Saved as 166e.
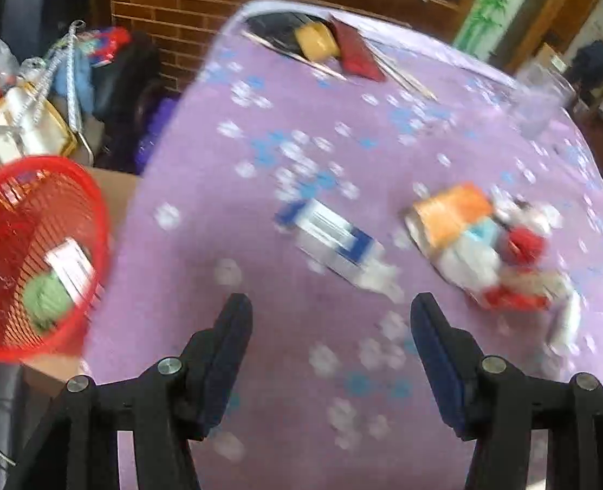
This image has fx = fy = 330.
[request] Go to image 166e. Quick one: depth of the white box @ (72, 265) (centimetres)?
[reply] 34.3 centimetres
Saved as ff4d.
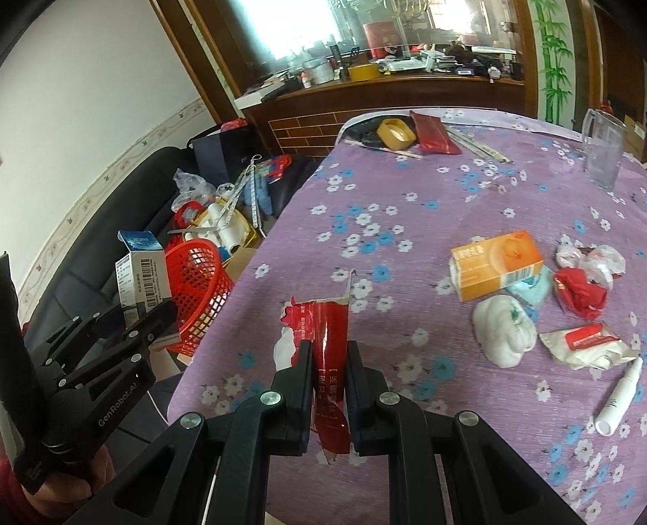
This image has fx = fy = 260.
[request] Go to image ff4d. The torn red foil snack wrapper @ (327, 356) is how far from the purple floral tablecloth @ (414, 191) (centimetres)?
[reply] 35.5 centimetres
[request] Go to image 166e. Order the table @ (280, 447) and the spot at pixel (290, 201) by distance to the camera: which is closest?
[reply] the table @ (280, 447)
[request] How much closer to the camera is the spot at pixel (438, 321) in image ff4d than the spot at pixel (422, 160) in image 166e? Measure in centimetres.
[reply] 18.0 centimetres
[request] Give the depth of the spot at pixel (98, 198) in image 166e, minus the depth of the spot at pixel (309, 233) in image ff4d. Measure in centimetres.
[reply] -13.1 centimetres
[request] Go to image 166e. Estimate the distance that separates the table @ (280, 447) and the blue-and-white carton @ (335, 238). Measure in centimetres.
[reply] 18.6 centimetres
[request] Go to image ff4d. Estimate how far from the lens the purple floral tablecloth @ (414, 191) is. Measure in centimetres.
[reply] 38.8 centimetres
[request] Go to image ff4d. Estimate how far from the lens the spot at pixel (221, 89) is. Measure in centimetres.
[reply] 116.7 centimetres
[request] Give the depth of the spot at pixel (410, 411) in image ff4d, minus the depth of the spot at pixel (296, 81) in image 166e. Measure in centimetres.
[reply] -38.8 centimetres
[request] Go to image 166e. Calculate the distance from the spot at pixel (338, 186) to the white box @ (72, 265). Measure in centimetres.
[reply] 34.4 centimetres
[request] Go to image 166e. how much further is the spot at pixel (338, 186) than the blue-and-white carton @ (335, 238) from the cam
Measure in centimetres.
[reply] 7.6 centimetres
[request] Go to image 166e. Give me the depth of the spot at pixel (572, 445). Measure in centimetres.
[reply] 4.4 centimetres
